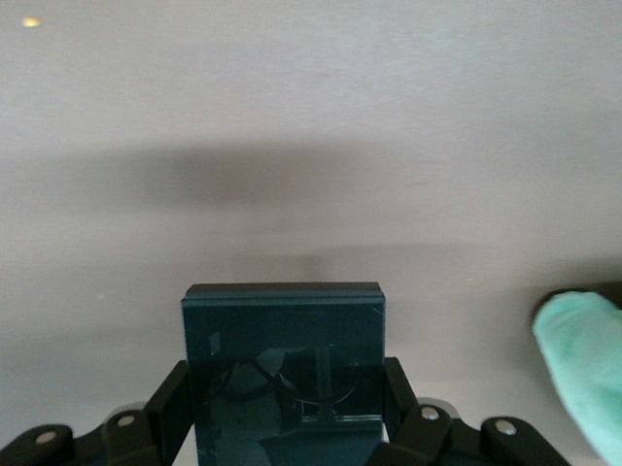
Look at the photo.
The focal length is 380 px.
What's the range from the camera to the phone near [283, 373]?

Somewhere near 13.0cm.

Depth of the spot at pixel [274, 49] from the viewer?

It's about 16.9cm away.

What distance is there between the phone near [283, 373] and the spot at pixel [213, 312]?

The distance is about 3.2cm.

What is the distance between the camera and the spot at pixel [317, 273]?

It's 20.2cm away.

Could you estimate how far the spot at pixel [268, 438] is from the camera?

I'd say 13.4cm.

What depth does the camera see the spot at pixel [460, 349] at?

Maybe 21.6cm.

What's the depth of the spot at pixel [213, 312] in this frame?

I'd estimate 12.7cm.

I'd like the distance from the camera to the spot at pixel [103, 121].

Estimated at 17.9cm.

